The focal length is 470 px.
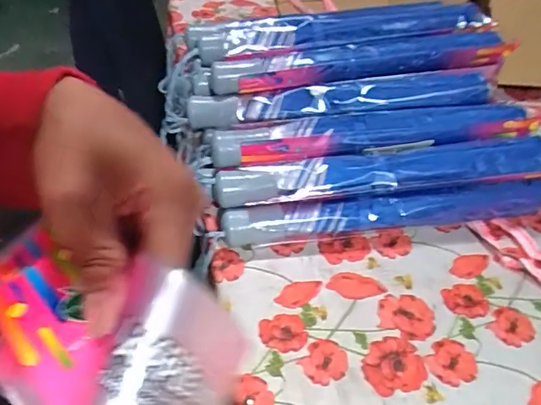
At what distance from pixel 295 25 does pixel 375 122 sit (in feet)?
0.524

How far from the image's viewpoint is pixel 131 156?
21.6cm

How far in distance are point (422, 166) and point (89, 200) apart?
347 millimetres

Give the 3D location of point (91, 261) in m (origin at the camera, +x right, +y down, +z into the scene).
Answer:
(-0.083, 0.027, 0.217)

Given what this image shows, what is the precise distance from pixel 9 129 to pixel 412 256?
14.58 inches

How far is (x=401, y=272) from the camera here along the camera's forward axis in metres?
0.455

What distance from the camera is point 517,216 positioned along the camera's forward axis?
49.7 centimetres

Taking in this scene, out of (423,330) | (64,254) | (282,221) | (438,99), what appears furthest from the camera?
(438,99)

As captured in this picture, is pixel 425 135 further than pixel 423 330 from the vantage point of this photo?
Yes

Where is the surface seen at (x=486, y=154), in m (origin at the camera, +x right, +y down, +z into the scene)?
(0.213, -0.048, 0.462)

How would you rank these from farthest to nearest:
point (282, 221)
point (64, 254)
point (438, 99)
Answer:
point (438, 99) > point (282, 221) > point (64, 254)

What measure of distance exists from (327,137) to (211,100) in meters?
0.148

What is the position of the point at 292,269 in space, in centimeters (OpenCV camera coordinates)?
(2.1, 6.5, 45.2)

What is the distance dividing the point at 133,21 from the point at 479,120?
2.964ft

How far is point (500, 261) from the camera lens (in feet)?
1.513

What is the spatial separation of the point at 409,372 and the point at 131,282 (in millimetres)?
272

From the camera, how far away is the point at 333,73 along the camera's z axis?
0.522m

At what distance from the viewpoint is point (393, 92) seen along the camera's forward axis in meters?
0.526

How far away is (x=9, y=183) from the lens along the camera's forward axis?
0.889ft

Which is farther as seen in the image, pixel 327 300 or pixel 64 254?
pixel 327 300

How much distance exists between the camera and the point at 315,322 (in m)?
0.415

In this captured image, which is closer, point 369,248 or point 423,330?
point 423,330

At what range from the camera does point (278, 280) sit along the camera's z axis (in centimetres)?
44.4
